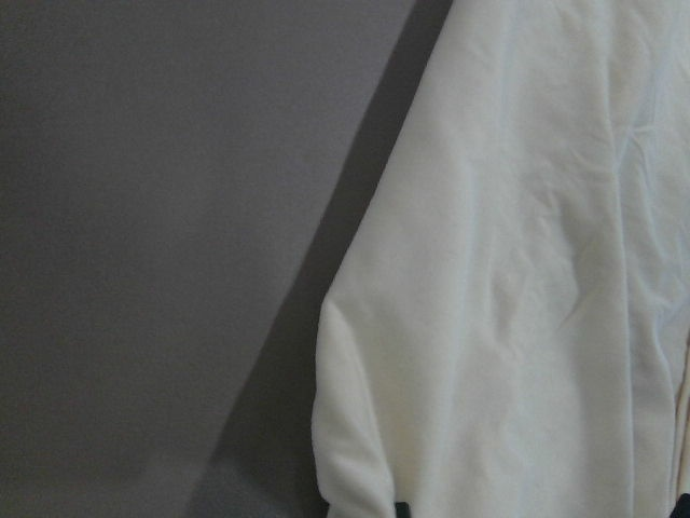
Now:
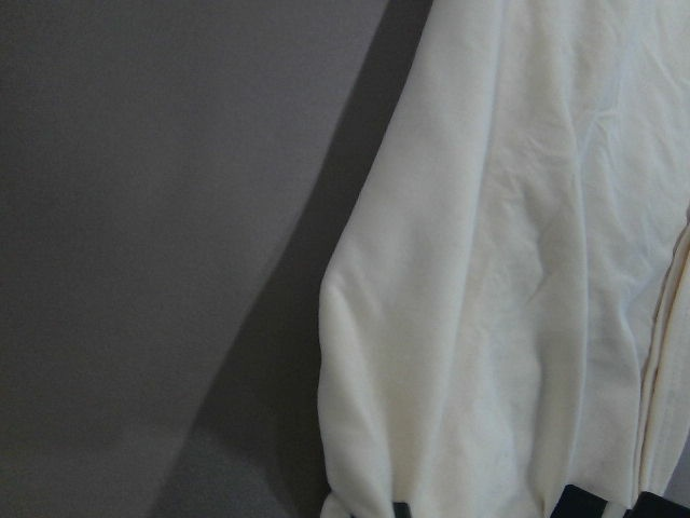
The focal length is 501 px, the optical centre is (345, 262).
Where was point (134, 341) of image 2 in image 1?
[157, 370]
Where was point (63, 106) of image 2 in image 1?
[88, 128]
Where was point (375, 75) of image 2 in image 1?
[404, 93]
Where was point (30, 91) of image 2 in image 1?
[55, 113]
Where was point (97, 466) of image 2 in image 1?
[118, 502]
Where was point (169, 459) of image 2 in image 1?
[192, 493]
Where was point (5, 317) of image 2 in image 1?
[27, 347]
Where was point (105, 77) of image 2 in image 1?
[131, 98]
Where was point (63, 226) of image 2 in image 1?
[86, 251]
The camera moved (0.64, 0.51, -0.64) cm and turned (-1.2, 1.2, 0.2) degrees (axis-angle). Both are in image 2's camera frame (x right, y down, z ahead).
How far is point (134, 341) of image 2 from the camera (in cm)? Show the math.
Match in image 1: (157, 370)
Lens distortion: small
With the camera's turn undone = (157, 370) rotated by (1.2, -1.2, -0.2) degrees = (146, 361)
Shift in y = 361 − 341 = 20 px
Pixels from centre = 361 − 262 = 99 px
Depth = (focal length × move down − pixels from centre × move ahead) / shift = (501 × 0.51 − 99 × (-0.64)) / 20 = (255.51 − (-63.36)) / 20 = 318.87 / 20 = 15.9 cm
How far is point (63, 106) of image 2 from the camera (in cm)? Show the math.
Match in image 1: (88, 128)
Lens distortion: small
With the camera's turn undone = (88, 128) rotated by (1.2, -1.2, -0.2) degrees = (73, 116)
Shift in x = 73 − 63 = 10 px
Pixels from centre = 73 − 345 = -272 px
Depth = (focal length × move right − pixels from centre × move ahead) / shift = (501 × 0.64 − (-272) × (-0.64)) / 10 = (320.64 − 174.08) / 10 = 146.56 / 10 = 14.7 cm
